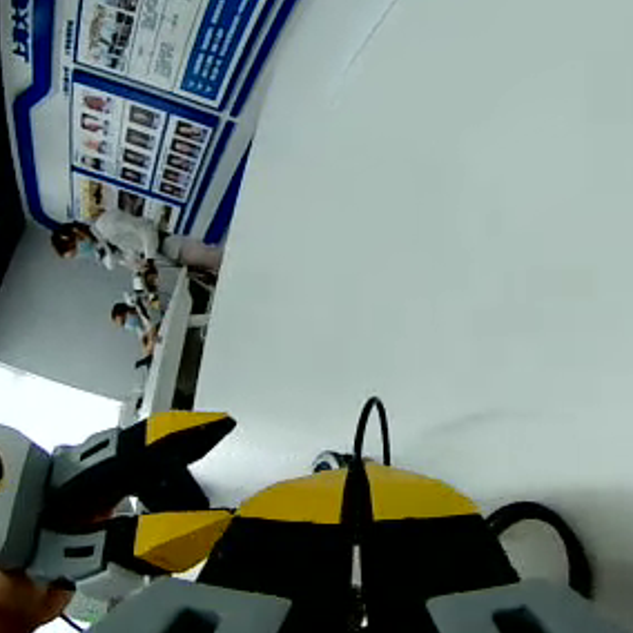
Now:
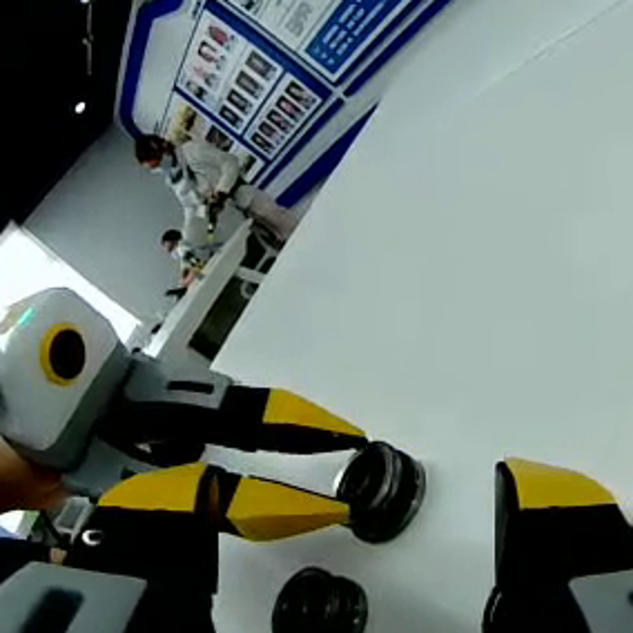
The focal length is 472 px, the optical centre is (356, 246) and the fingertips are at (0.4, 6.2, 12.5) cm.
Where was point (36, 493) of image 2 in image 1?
[35, 603]
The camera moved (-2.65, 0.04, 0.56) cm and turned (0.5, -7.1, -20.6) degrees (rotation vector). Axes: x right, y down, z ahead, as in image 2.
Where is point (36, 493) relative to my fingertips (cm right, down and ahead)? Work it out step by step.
In image 1: (35, 603)
Lens distortion: too large to triangulate
Estimated depth ≈ 20.4 cm
Right of the camera ≈ -19.1 cm
Down from the camera ≈ 14.8 cm
From the fingertips = (right, down, depth) - fingertips = (-19.1, 14.8, 20.4) - (0.4, 6.2, 12.5) = (-19.5, 8.6, 7.9) cm
Between the fingers? no
